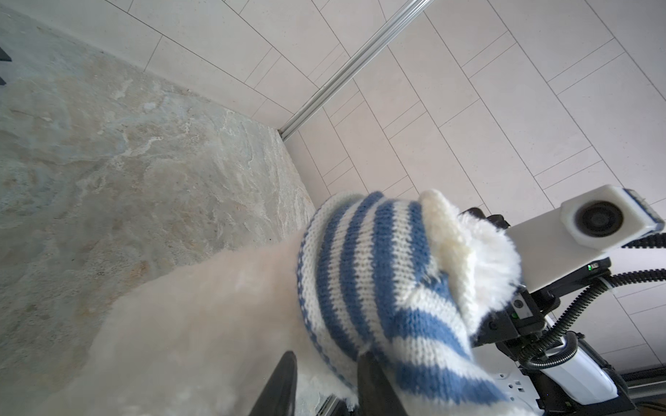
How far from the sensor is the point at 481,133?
68.6 centimetres

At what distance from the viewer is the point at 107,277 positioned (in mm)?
278

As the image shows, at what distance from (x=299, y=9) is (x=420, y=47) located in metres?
0.368

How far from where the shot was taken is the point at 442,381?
0.227ft

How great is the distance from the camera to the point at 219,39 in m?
0.559

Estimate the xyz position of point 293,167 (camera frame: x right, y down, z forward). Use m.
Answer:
(-0.136, -0.123, 0.829)

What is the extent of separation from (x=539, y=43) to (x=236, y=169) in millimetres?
793

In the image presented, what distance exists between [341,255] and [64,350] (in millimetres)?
314

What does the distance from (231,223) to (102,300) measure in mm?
237

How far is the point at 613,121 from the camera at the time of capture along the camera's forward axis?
580 millimetres

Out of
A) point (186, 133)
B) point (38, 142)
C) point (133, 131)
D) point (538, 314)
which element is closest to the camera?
point (538, 314)

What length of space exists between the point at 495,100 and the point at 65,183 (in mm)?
881

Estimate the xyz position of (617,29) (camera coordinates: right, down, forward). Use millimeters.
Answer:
(624, -364, 578)

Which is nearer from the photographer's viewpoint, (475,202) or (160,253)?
(160,253)

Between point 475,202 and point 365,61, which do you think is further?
point 365,61

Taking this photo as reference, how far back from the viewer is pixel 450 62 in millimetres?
715

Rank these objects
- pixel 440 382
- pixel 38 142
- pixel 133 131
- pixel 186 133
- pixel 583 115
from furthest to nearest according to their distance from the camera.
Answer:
pixel 583 115
pixel 186 133
pixel 133 131
pixel 38 142
pixel 440 382

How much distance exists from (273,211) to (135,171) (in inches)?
11.55

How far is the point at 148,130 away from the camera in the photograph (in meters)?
0.434

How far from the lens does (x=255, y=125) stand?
2.486ft

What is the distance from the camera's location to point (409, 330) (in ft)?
0.250

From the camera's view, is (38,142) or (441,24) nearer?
(38,142)

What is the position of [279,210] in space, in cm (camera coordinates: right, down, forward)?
(-14.3, 0.9, 63.6)
